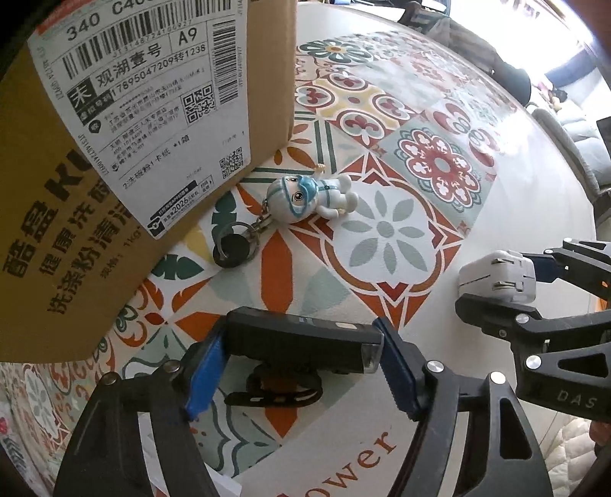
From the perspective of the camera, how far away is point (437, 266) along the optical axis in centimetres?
13.7

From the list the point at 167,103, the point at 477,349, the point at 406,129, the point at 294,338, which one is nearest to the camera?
the point at 167,103

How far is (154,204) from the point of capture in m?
0.094

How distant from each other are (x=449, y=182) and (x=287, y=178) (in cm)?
13.5

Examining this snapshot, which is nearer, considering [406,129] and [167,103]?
[167,103]

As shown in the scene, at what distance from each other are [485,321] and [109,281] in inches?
7.74

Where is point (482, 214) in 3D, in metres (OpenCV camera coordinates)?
(0.151, -0.038, 0.151)

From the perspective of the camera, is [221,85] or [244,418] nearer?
[221,85]

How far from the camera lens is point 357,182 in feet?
0.499

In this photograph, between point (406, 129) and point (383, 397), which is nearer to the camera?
point (383, 397)

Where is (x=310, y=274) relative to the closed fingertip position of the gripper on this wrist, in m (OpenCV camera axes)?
(0.005, -0.026, 0.003)

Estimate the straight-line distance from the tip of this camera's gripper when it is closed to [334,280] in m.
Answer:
0.030

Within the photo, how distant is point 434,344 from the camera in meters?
0.123

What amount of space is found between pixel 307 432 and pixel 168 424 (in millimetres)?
89

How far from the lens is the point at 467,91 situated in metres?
0.217

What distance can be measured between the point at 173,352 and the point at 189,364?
0.182 ft

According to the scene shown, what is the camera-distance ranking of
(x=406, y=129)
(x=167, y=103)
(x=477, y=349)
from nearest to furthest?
(x=167, y=103) < (x=477, y=349) < (x=406, y=129)

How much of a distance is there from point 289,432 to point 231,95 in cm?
17.5

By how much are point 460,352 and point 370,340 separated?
0.083 metres

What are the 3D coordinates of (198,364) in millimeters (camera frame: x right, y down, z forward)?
(-40, 40, 76)

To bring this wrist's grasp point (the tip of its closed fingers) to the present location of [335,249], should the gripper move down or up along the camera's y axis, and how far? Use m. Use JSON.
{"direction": "up", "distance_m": 0.041}

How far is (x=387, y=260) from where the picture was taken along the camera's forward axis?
0.137 metres

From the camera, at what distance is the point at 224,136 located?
0.101 metres

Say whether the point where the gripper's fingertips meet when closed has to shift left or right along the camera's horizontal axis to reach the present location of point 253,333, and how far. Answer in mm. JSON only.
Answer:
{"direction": "left", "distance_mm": 21}

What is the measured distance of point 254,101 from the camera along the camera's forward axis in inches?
3.83

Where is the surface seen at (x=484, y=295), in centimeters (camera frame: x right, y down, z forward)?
(9.9, 2.0, 10.0)

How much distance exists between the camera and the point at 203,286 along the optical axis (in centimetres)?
12.9
